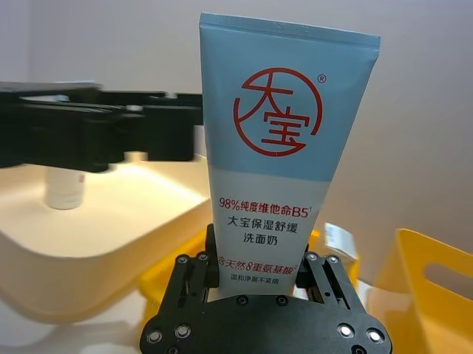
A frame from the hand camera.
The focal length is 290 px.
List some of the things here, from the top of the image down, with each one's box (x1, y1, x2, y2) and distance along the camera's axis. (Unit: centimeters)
beige plastic bin: [0, 154, 211, 322], 22.8 cm
white bottle: [45, 167, 85, 210], 39.1 cm
yellow plastic basket: [367, 229, 473, 354], 22.7 cm
yellow plastic basket: [139, 230, 358, 328], 23.9 cm

